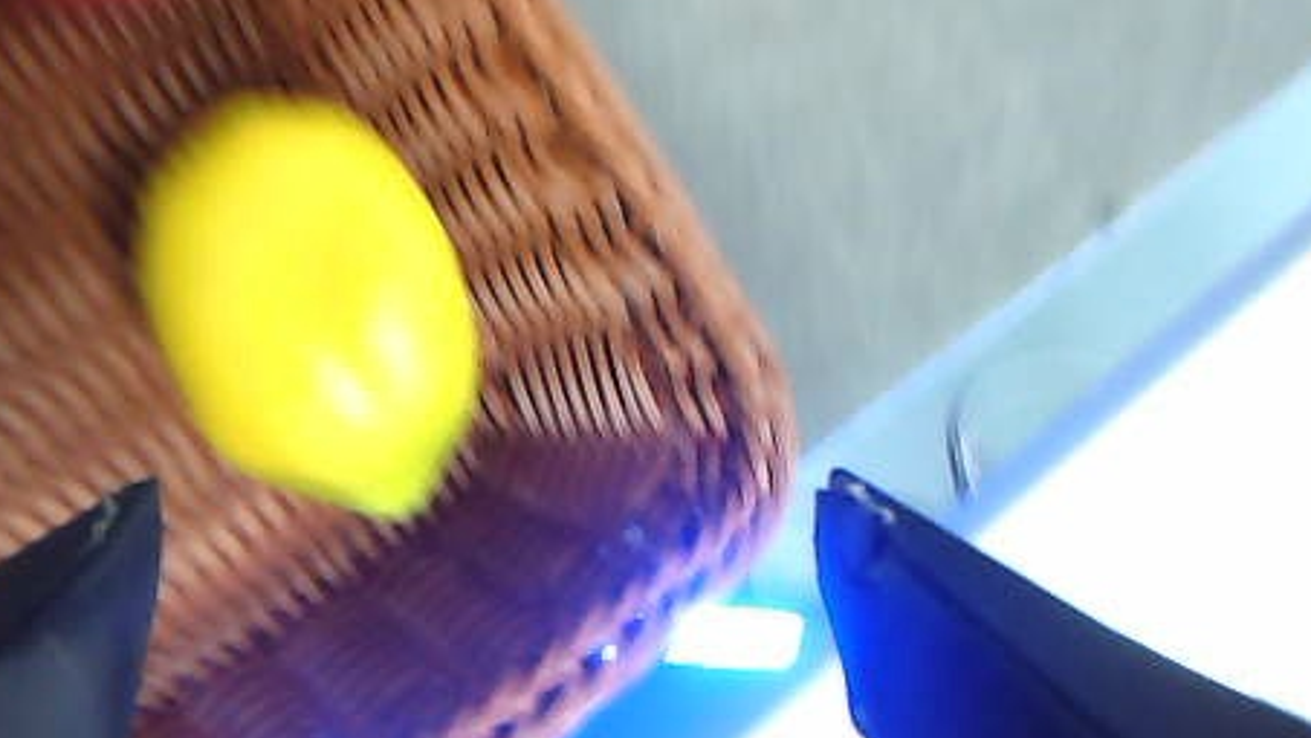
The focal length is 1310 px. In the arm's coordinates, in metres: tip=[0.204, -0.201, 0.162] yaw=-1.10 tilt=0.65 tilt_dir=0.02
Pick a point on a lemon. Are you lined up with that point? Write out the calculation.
Lemon: pixel (305, 299)
Going straight down, the gripper lands at: (262, 534)
Error right in the image ≈ -0.004 m
Error up in the image ≈ 0.039 m
Image right, in the arm's axes = (cos(yaw), sin(yaw)) = (cos(-1.10), sin(-1.10)) = (0.454, -0.891)
Image up, in the arm's axes = (-sin(yaw), cos(yaw)) = (0.891, 0.454)
Move = error right × image right + error up × image up = -0.004 × (0.454, -0.891) + 0.039 × (0.891, 0.454) = (0.033, 0.021) m
Target = tip + move = (0.204, -0.201) + (0.033, 0.021) = (0.237, -0.180) m
Length of the move = √(0.033² + 0.021²) = 0.039 m
Lined up (within 0.02 m)? 0.039 ≥ 0.02, so no
